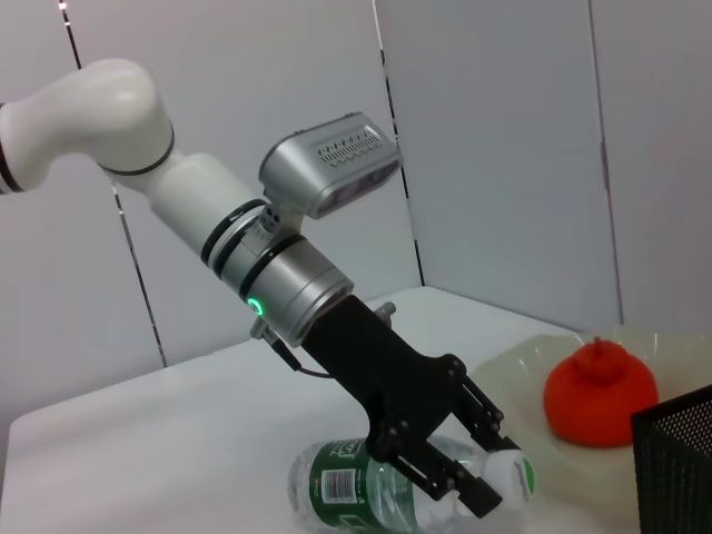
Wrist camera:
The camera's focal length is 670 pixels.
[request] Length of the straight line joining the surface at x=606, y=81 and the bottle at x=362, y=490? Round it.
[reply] Around 44 centimeters
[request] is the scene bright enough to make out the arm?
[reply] Yes, it's well lit
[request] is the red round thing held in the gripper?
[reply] No, it isn't
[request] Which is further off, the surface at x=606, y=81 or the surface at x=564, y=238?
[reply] The surface at x=564, y=238
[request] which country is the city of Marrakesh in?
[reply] Morocco
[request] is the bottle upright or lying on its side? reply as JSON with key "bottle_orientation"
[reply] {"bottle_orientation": "lying on its side"}
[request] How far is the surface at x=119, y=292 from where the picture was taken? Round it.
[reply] Around 90 centimeters
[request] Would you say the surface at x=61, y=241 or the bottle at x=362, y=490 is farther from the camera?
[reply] The surface at x=61, y=241
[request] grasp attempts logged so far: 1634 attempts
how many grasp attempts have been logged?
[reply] 1634 attempts
